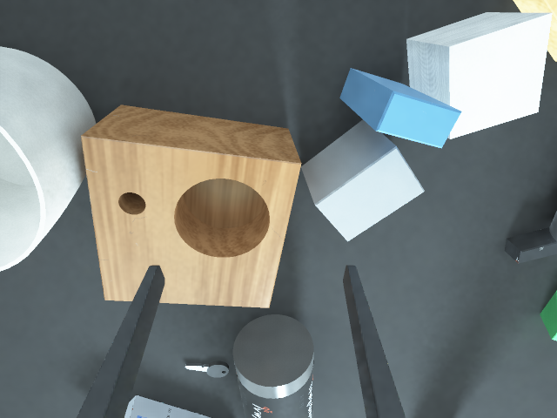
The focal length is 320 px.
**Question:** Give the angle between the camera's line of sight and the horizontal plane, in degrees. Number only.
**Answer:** 58

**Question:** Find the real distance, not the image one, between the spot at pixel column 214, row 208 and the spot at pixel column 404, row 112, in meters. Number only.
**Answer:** 0.111

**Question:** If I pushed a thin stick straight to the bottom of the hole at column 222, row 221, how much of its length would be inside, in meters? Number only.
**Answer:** 0.027

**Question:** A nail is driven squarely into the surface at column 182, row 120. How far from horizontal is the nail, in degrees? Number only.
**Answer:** 0

